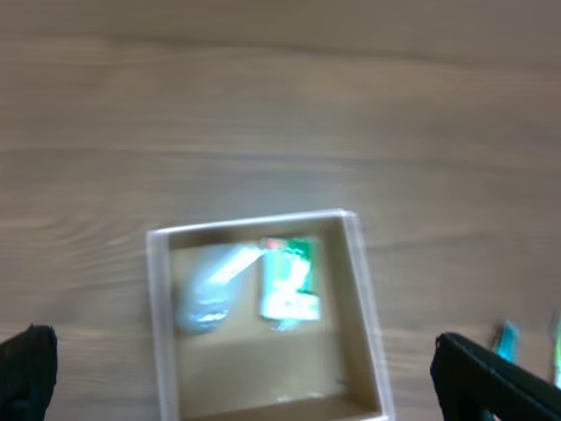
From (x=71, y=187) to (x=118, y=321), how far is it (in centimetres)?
16.7

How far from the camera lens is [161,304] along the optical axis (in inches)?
16.36

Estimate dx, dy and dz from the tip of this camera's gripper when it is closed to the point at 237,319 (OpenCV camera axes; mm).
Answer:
(-40, 89, 330)

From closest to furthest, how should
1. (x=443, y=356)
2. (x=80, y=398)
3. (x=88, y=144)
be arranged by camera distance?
1. (x=443, y=356)
2. (x=80, y=398)
3. (x=88, y=144)

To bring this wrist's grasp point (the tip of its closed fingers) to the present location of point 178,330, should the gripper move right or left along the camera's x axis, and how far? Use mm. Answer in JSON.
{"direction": "left", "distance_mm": 105}

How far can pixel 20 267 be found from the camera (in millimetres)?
399

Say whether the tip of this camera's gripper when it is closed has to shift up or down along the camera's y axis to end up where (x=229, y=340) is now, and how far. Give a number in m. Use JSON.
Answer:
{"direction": "down", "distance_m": 0.111}

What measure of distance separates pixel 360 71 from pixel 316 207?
0.695 ft

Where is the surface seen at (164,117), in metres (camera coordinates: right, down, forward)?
(-0.149, -0.119, 0.475)

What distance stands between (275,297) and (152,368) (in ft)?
0.506

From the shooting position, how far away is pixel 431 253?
0.487 meters

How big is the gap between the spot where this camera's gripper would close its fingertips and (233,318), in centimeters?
34.4

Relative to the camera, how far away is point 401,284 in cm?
46.9

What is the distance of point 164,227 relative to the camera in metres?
0.438

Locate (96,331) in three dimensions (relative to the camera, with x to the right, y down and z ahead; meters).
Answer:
(-0.200, 0.132, 0.396)

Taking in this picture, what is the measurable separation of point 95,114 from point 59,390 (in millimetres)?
321

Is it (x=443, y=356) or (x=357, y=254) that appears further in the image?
(x=357, y=254)

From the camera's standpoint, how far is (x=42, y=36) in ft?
1.561

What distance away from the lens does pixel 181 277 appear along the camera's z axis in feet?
1.400

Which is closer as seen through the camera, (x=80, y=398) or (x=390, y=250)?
(x=80, y=398)

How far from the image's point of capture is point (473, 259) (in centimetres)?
49.4

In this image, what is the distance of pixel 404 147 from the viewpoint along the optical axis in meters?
0.521

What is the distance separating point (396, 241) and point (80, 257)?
37.8 cm

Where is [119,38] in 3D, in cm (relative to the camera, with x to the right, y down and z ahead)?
(-21.7, -23.3, 49.4)

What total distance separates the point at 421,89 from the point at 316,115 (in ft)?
0.528

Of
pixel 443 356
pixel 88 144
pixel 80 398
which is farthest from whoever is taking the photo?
pixel 88 144

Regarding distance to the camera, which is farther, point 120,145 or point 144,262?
point 120,145
